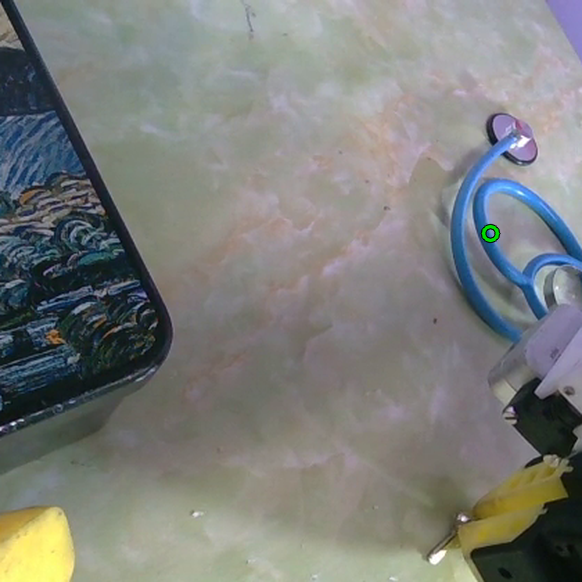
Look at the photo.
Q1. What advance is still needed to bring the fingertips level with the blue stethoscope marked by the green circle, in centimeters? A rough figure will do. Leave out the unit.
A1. 26

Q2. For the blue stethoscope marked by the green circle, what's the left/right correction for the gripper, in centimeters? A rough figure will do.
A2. 9 right

